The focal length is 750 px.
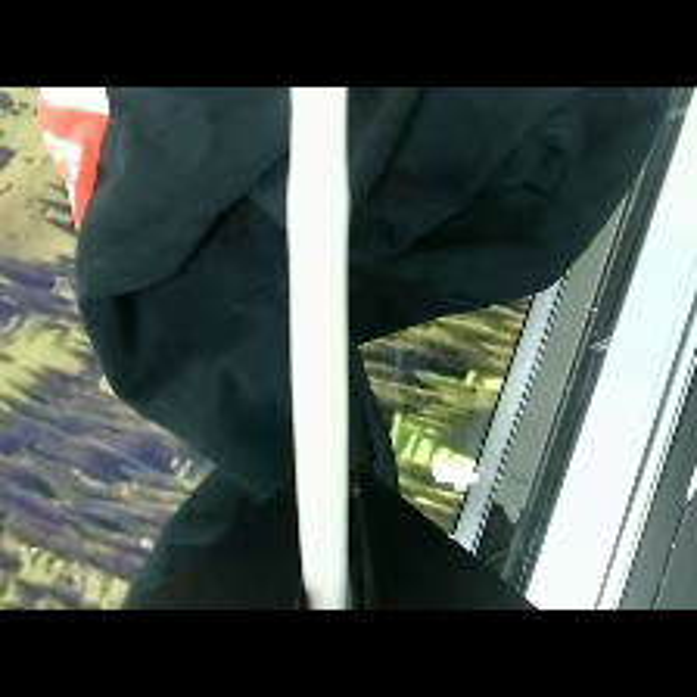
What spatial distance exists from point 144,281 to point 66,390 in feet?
0.250

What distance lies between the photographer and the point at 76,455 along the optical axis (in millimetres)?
365

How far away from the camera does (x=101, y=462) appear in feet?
1.193

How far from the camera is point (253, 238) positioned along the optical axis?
34.2 cm

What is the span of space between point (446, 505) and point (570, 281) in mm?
125

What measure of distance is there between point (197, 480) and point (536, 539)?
16.4cm

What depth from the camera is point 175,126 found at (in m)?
0.320

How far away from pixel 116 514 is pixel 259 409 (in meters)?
0.095

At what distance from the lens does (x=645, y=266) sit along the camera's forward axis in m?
0.363

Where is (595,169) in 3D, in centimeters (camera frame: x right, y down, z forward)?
(11.7, -8.3, 32.4)

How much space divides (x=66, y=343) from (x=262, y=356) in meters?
0.108

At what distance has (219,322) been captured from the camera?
0.340 metres

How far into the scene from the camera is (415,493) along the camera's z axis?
361 millimetres

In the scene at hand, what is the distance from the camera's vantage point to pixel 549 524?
35.5 centimetres

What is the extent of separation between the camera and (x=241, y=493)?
336 mm

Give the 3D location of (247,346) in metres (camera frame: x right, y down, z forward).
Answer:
(-0.035, -0.007, 0.332)

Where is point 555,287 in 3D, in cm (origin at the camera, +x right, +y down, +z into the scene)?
(11.2, -3.6, 36.5)
